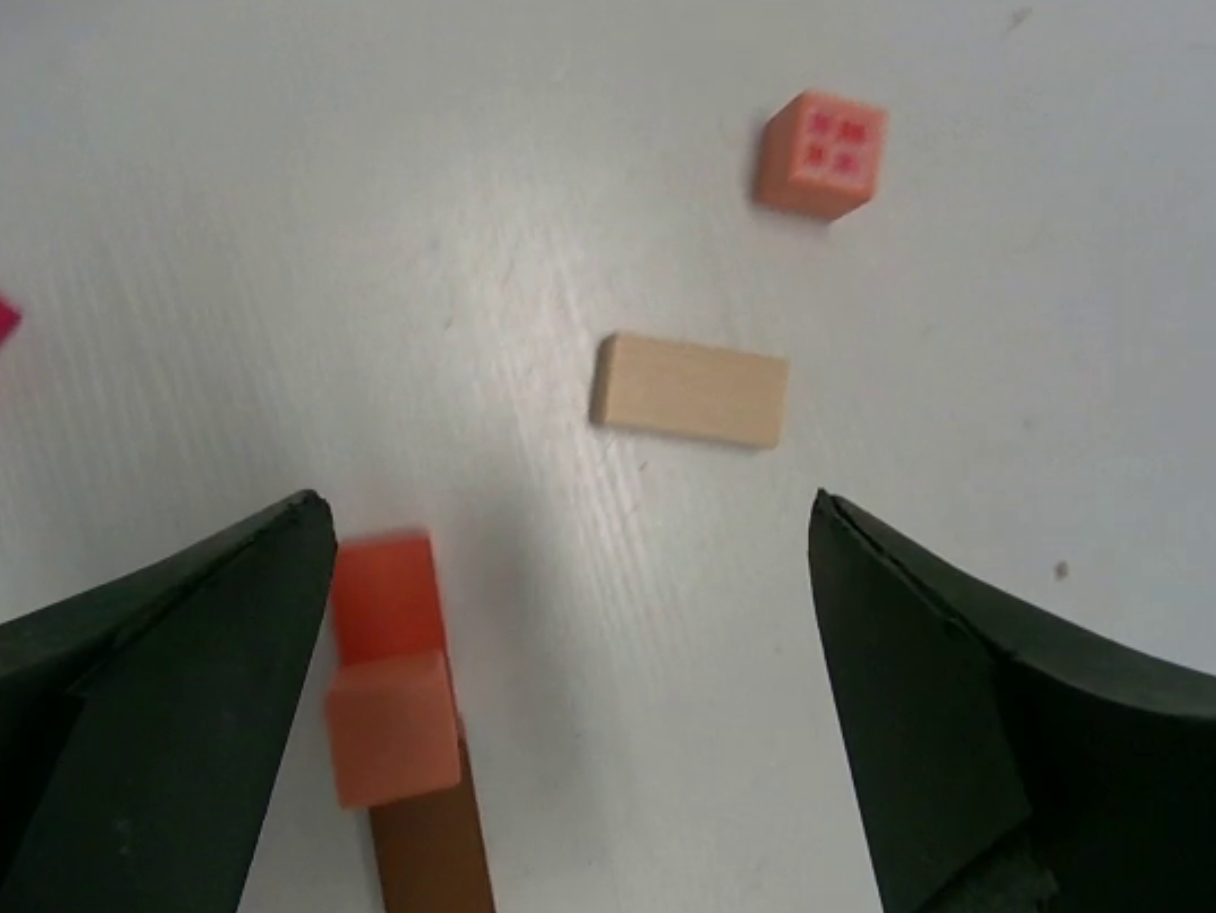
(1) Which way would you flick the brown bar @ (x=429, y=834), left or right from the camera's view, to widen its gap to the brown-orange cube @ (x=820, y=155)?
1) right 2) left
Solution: 2
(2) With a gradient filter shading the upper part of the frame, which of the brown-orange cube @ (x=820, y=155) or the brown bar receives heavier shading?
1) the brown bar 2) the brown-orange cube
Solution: 2
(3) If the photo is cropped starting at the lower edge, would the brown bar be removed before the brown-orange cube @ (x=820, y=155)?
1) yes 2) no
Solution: 1
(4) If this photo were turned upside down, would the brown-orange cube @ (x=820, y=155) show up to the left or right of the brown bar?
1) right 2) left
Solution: 2
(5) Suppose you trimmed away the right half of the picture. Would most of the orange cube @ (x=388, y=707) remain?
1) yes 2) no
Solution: 1
